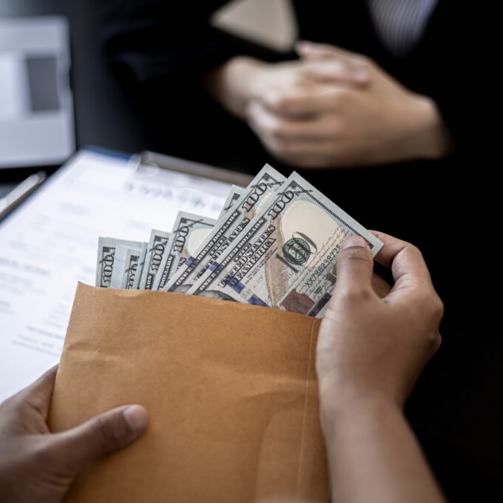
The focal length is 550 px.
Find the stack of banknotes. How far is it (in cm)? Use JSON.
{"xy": [244, 248], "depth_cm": 32.3}
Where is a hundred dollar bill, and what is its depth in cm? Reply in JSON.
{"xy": [286, 252], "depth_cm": 32.6}
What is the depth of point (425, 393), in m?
0.389
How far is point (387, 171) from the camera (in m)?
0.575
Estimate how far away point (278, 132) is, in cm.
56.4
